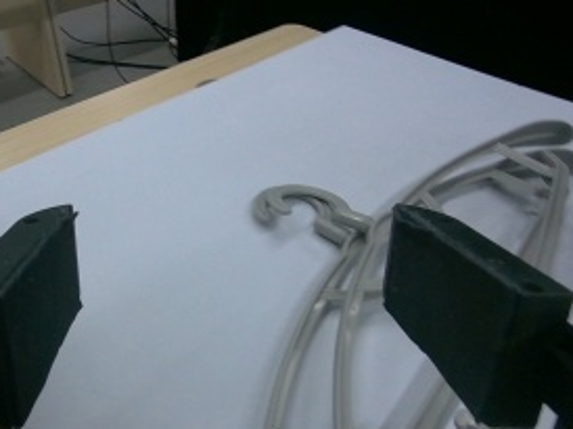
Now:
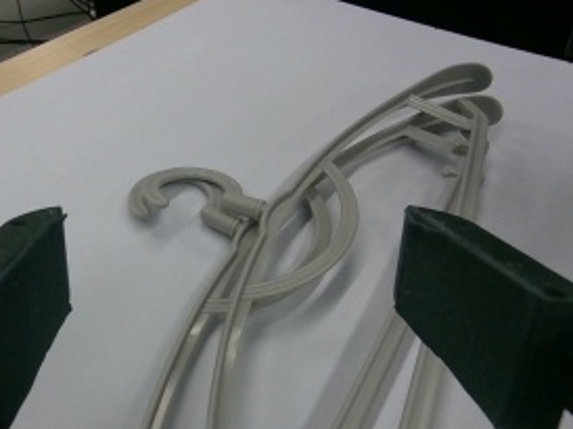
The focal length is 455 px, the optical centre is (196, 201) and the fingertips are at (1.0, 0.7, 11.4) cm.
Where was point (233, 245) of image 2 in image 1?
[343, 251]
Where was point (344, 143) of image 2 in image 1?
[438, 177]
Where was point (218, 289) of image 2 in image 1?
[332, 283]
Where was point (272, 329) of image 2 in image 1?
[380, 317]
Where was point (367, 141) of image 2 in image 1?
[457, 178]
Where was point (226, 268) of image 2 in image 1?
[337, 268]
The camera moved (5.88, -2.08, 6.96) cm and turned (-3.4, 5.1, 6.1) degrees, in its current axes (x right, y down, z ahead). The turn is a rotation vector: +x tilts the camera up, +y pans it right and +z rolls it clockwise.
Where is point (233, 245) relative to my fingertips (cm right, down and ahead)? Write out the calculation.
Match in image 1: (343, 251)
Lens distortion: small
With the camera's turn undone = (343, 251) rotated by (3.4, -5.1, -6.1) degrees = (302, 210)
Parallax in x = 302 - 233 = 69 px
Pixels from centre = 302 - 196 = 106 px
Depth = (focal length * move right - pixels from centre * move ahead) / parallax = (455 * 5.88 - 106 * 6.96) / 69 = (2675.4 - 737.76) / 69 = 1937.64 / 69 = 28.1 cm
Right of the camera = (x - centre x) * depth / focal length = (233 - 196) * 28.1 / 455 = 2.3 cm
Down from the camera = (y - centre y) * depth / focal length = (245 - 201) * 28.1 / 455 = 2.7 cm
From the fingertips = (right, down, depth) - fingertips = (2.3, 2.7, 28.1) - (1.0, 0.7, 11.4) = (1.3, 2.0, 16.7) cm
Between the fingers? no
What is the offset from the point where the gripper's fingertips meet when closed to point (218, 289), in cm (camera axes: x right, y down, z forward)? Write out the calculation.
Match in image 1: (332, 283)
Lens distortion: small
With the camera's turn undone = (332, 283) rotated by (3.4, -5.1, -6.1) degrees = (294, 242)
Parallax in x = 294 - 218 = 76 px
Pixels from centre = 294 - 196 = 98 px
Depth = (focal length * move right - pixels from centre * move ahead) / parallax = (455 * 5.88 - 98 * 6.96) / 76 = (2675.4 - 682.08) / 76 = 1993.32 / 76 = 26.2 cm
Right of the camera = (x - centre x) * depth / focal length = (218 - 196) * 26.2 / 455 = 1.3 cm
Down from the camera = (y - centre y) * depth / focal length = (289 - 201) * 26.2 / 455 = 5.1 cm
From the fingertips = (right, down, depth) - fingertips = (1.3, 5.1, 26.2) - (1.0, 0.7, 11.4) = (0.3, 4.4, 14.8) cm
Between the fingers? no
